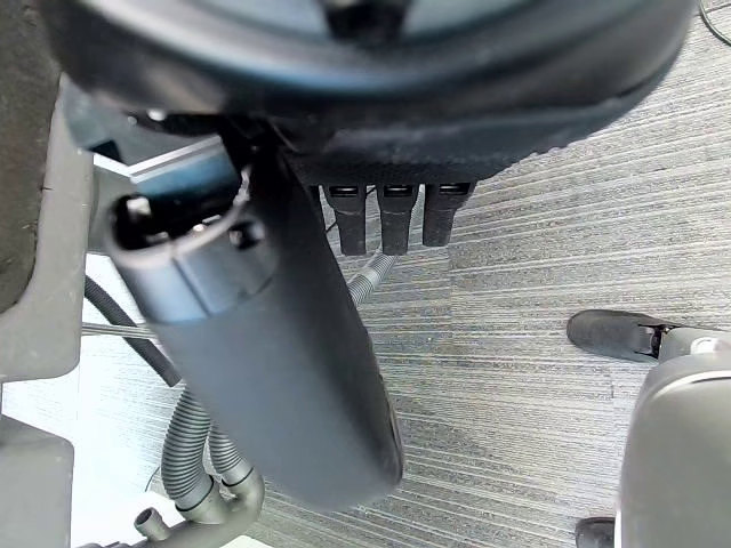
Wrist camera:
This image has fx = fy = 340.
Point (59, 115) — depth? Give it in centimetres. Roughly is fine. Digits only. 18
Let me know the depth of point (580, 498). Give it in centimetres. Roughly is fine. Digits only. 53
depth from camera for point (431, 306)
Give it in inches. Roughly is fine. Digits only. 27
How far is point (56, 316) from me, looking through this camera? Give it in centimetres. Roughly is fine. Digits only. 18
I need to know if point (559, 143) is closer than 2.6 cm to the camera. no
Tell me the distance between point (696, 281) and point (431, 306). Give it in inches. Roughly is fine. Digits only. 16
